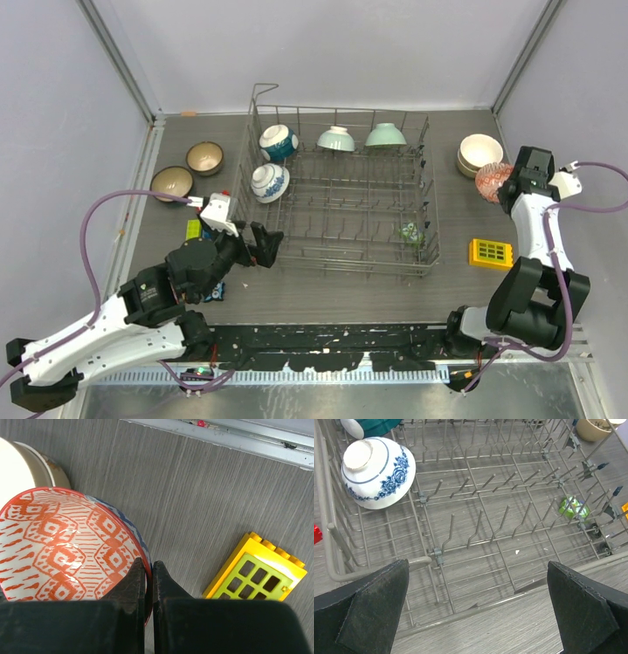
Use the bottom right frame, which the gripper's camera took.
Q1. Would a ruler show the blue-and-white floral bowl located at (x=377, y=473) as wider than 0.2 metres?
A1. no

